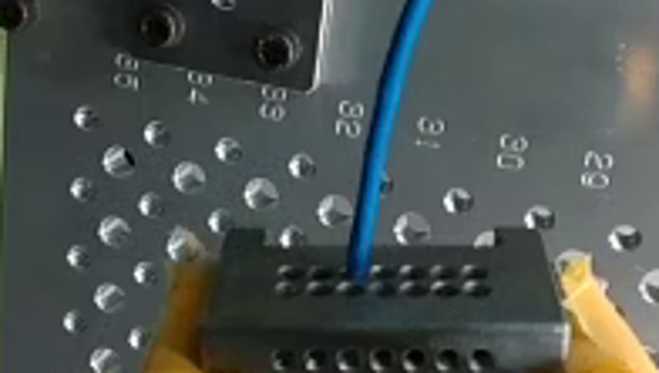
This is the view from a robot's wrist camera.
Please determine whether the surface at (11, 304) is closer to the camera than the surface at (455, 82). Nope.
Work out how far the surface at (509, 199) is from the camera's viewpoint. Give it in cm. Around 24.1 cm.
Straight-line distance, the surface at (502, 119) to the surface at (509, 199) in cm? Just about 2.0 cm.
